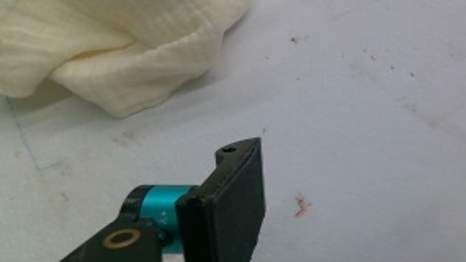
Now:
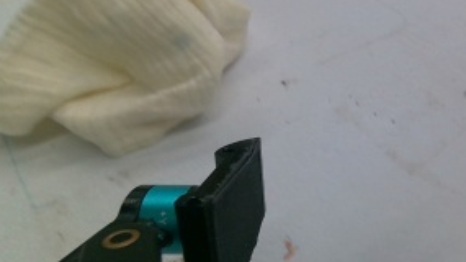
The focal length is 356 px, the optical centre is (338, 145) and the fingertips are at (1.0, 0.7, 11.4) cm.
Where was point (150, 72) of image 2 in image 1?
[150, 28]
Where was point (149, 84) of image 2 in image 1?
[150, 41]
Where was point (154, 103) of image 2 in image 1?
[155, 59]
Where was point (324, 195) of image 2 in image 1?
[338, 151]
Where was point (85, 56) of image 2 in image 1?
[84, 15]
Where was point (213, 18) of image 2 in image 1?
out of view
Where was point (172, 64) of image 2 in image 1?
[172, 18]
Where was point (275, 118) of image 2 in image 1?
[285, 75]
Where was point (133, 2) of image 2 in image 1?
out of view
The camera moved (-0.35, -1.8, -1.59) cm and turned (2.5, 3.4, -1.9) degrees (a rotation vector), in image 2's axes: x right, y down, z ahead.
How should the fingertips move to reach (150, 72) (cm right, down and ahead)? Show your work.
Same point in image 1: (150, 28)
Lens distortion: small
Without the rotation = (150, 28) rotated by (-2.5, -3.4, 1.9) degrees = (129, 35)
Disparity in y = 35 − 72 = -37 px
Pixels from centre = 35 − 145 = -110 px
Depth = (focal length × move down − pixels from centre × move ahead) ÷ disparity = (356 × (-1.8) − (-110) × (-1.59)) ÷ (-37) = (-640.8 − 174.9) ÷ (-37) = -815.7 ÷ (-37) = 22.0 cm
Right of the camera = (x − centre x) × depth ÷ focal length = (150 − 338) × 22.0 ÷ 356 = -11.6 cm
Down from the camera = (y − centre y) × depth ÷ focal length = (72 − 145) × 22.0 ÷ 356 = -4.5 cm
From the fingertips = (right, down, depth) − fingertips = (-11.6, -4.5, 22.0) − (1.0, 0.7, 11.4) = (-12.6, -5.2, 10.6) cm
Between the fingers? no
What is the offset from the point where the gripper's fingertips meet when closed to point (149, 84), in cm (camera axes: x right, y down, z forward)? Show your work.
Same point in image 1: (150, 41)
Lens distortion: small
Without the rotation = (150, 41) rotated by (-2.5, -3.4, 1.9) degrees = (128, 48)
Disparity in y = 48 − 84 = -36 px
Pixels from centre = 48 − 145 = -97 px
Depth = (focal length × move down − pixels from centre × move ahead) ÷ disparity = (356 × (-1.8) − (-97) × (-1.59)) ÷ (-36) = (-640.8 − 154.23) ÷ (-36) = -795.03 ÷ (-36) = 22.1 cm
Right of the camera = (x − centre x) × depth ÷ focal length = (149 − 338) × 22.1 ÷ 356 = -11.7 cm
Down from the camera = (y − centre y) × depth ÷ focal length = (84 − 145) × 22.1 ÷ 356 = -3.8 cm
From the fingertips = (right, down, depth) − fingertips = (-11.7, -3.8, 22.1) − (1.0, 0.7, 11.4) = (-12.7, -4.5, 10.7) cm
Between the fingers? no
